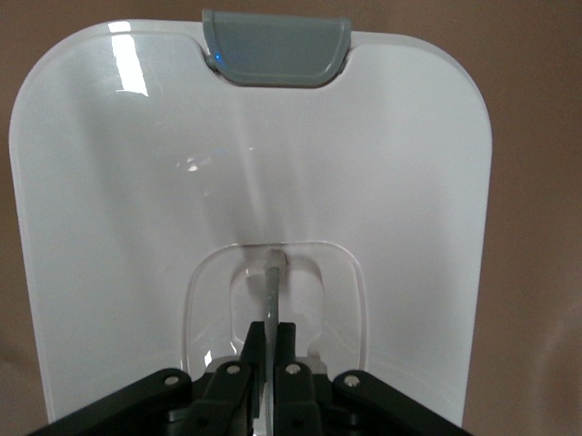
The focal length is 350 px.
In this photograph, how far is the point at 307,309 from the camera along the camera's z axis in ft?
0.573

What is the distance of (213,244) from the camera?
166 mm

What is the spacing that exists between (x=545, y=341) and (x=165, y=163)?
1.752ft

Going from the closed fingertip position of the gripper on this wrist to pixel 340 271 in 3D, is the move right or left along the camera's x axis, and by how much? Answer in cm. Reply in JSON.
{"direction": "right", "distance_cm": 3.4}

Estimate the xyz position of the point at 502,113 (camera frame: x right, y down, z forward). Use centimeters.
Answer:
(22.7, -11.8, 38.0)

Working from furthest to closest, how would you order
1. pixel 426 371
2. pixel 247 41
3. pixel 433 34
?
pixel 433 34, pixel 426 371, pixel 247 41

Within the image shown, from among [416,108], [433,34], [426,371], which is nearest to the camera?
[416,108]

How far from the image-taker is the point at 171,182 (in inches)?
6.15

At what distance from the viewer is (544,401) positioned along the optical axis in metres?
0.497

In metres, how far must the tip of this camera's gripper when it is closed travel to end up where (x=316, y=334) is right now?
0.026

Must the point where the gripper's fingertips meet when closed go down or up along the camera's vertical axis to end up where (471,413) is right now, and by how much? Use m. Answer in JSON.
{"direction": "down", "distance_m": 0.225}

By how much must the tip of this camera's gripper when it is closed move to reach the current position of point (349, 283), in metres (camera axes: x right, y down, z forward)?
(0.038, -0.031, 0.013)

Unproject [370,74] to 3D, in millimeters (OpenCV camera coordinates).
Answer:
(33, -63, 150)

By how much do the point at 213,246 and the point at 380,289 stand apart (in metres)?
0.086

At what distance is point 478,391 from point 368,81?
0.526 m

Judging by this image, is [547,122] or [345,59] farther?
[547,122]

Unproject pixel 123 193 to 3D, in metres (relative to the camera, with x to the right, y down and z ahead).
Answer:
(-0.076, -0.013, 0.157)

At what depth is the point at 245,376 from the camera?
11.5 centimetres

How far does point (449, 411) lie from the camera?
0.633 feet

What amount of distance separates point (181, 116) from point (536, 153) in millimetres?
401

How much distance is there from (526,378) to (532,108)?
14.42 inches

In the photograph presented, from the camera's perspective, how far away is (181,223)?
16.2 cm

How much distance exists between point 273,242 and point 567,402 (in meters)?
0.567

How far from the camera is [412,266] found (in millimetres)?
175

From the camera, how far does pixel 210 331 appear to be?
172mm

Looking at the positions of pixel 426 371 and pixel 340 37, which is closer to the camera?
pixel 340 37

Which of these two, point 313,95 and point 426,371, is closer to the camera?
point 313,95
